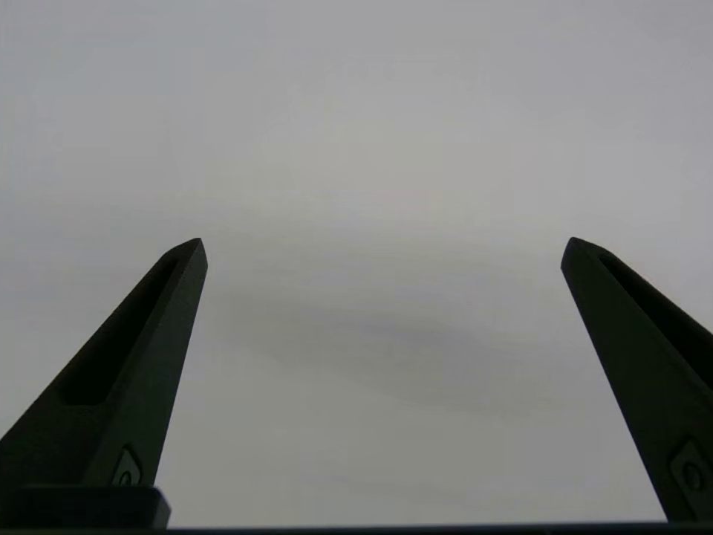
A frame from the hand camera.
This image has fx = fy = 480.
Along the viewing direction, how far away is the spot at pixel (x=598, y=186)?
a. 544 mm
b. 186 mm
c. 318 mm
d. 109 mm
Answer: c
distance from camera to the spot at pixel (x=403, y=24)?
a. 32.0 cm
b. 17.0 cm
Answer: a
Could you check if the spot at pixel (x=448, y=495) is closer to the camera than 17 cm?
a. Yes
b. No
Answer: b
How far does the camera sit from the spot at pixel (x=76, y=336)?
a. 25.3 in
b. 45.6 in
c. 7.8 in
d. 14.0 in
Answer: d
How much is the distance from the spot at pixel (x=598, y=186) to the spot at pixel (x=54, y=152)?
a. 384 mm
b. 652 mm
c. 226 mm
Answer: a
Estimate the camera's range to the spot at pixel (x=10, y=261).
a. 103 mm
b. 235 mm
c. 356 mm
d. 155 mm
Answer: c
